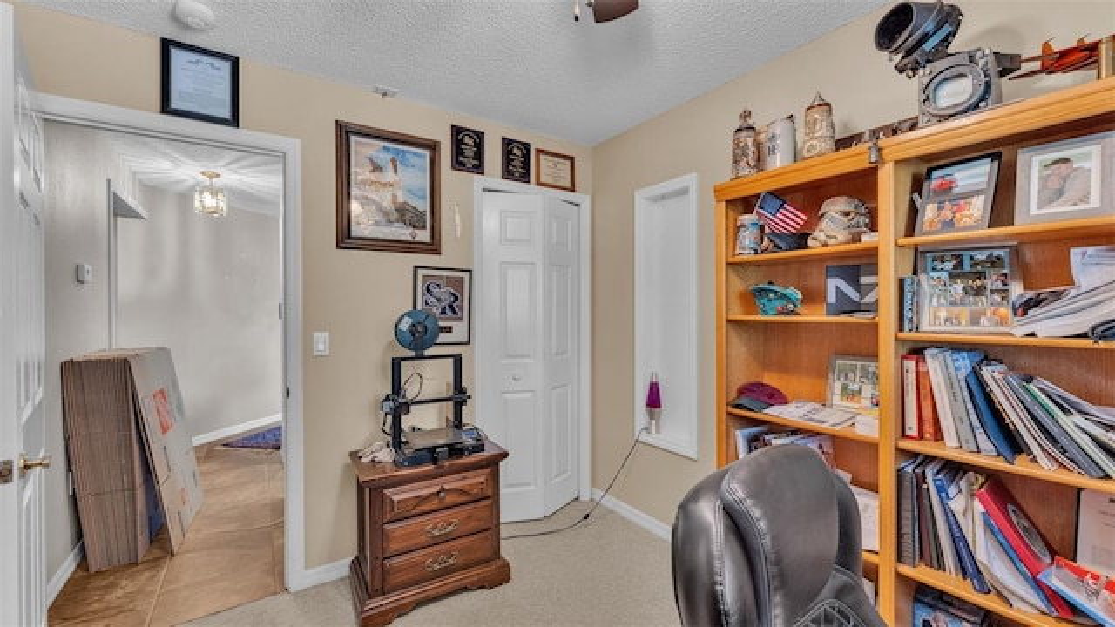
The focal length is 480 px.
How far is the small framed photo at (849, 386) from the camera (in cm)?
191.2
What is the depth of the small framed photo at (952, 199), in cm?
150.0
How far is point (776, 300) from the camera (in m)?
2.033
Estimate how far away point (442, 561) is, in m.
2.234
